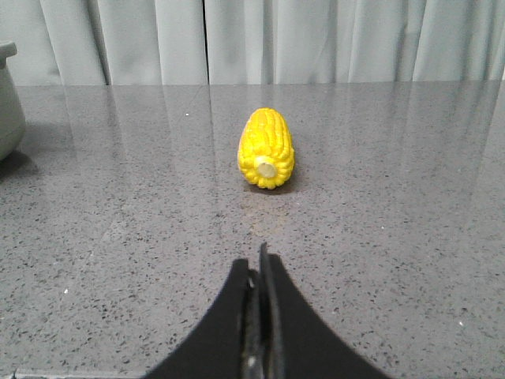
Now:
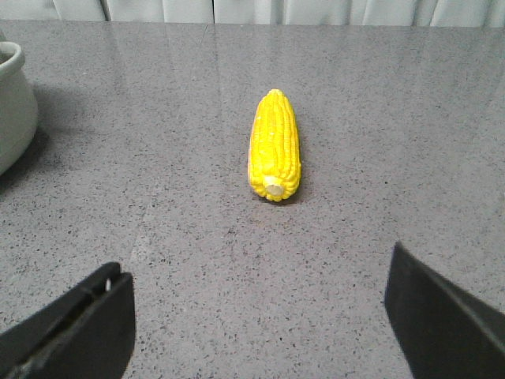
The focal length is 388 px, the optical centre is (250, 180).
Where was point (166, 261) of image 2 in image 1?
[144, 240]
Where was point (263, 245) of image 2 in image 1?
[255, 224]
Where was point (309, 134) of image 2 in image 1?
[303, 146]
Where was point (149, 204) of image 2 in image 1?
[130, 197]
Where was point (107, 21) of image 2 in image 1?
[107, 85]
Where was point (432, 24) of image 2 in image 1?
[414, 80]
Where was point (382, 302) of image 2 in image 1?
[397, 268]
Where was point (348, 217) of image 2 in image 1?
[349, 201]
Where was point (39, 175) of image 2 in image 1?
[15, 179]
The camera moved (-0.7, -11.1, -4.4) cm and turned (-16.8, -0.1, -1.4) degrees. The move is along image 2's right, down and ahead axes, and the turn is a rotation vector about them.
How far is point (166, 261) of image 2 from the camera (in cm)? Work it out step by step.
Same point in image 1: (144, 240)
Lens distortion: small
Corrected for the turn = (144, 240) rotated by (16.8, 0.1, 1.4) degrees = (145, 123)
Disparity in y = 123 - 261 = -138 px
Pixels from centre = 123 - 180 = -57 px
Depth = (focal length * move down - pixels from centre * move ahead) / disparity = (388 * (-11.1) - (-57) * (-4.4)) / (-138) = (-4306.8 - 250.8) / (-138) = -4557.6 / (-138) = 33.0 cm
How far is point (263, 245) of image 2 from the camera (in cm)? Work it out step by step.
Same point in image 1: (255, 224)
Lens distortion: small
Corrected for the turn = (255, 224) rotated by (16.8, 0.1, 1.4) degrees = (256, 109)
Disparity in y = 109 - 245 = -136 px
Pixels from centre = 109 - 180 = -71 px
Depth = (focal length * move down - pixels from centre * move ahead) / disparity = (388 * (-11.1) - (-71) * (-4.4)) / (-136) = (-4306.8 - 312.4) / (-136) = -4619.2 / (-136) = 34.0 cm
